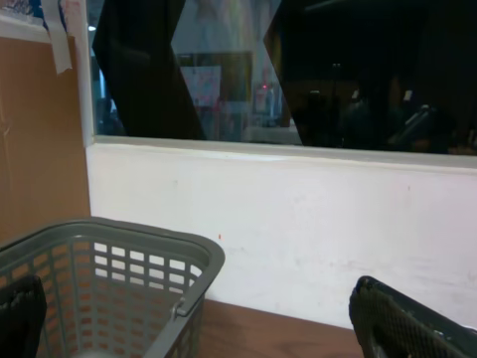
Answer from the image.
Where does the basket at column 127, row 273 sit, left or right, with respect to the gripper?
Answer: left
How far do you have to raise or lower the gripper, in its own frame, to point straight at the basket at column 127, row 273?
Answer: 28.8 cm down
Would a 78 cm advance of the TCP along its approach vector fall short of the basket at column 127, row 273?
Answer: nope
